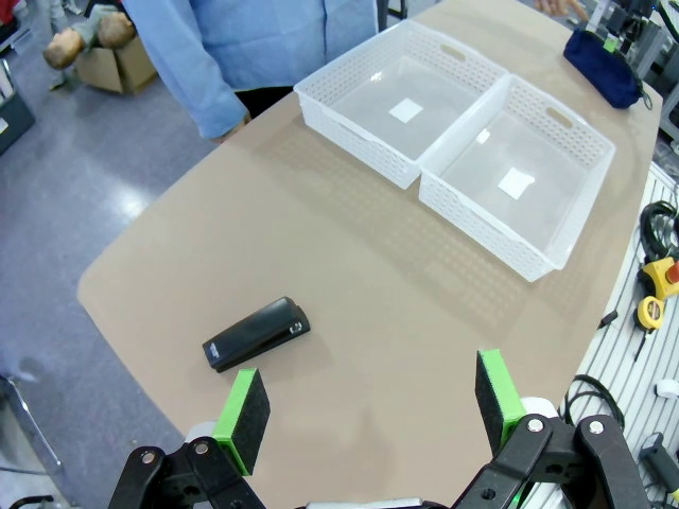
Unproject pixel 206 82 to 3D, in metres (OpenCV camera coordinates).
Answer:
(-0.211, -0.283, 0.541)

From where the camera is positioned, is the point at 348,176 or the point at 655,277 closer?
the point at 348,176

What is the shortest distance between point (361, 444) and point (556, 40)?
965 millimetres

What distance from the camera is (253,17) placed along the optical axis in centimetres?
52.5

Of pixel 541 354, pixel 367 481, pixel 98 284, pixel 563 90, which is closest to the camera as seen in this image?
pixel 367 481

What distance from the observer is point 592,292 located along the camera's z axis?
0.467 m

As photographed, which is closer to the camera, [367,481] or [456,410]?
[367,481]

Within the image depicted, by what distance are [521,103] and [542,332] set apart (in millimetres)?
381

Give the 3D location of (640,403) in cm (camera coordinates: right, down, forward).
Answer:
(55.3, 26.2, 52.3)

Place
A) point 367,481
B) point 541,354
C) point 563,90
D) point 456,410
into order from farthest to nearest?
point 563,90 → point 541,354 → point 456,410 → point 367,481

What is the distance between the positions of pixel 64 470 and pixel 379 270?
1609mm

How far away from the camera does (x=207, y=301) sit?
1.495ft

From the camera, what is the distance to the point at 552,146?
573 mm

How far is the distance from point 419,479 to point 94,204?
1.877 meters

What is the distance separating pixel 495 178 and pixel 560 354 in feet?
0.889

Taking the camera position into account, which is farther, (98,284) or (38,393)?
(38,393)

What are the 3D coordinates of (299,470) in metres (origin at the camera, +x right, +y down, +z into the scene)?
(-0.044, 0.227, 0.377)

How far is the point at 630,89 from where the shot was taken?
590 mm

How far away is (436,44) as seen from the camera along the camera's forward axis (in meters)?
0.595

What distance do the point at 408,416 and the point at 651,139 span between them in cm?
77.2

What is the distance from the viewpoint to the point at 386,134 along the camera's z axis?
56.8 centimetres

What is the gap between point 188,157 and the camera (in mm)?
1719

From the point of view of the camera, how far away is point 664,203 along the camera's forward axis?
2.149ft
